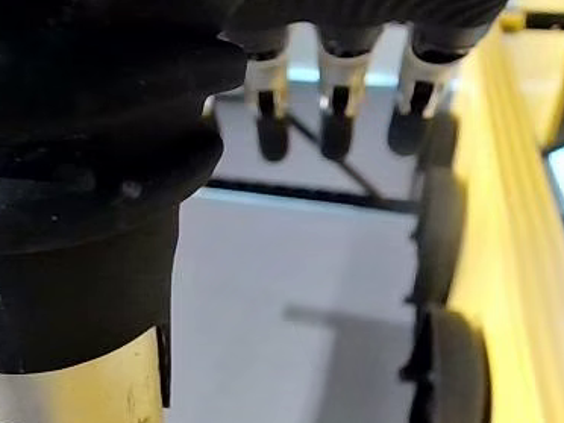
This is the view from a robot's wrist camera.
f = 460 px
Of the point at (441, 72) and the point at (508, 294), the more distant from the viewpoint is the point at (508, 294).
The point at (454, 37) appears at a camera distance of 12.0cm.
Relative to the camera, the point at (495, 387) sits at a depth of 36.1cm.
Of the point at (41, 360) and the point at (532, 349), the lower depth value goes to the point at (41, 360).
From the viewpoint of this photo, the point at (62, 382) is 7.0cm away.
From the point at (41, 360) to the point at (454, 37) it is 11.7cm.
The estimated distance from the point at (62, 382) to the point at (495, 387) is 37.1cm.
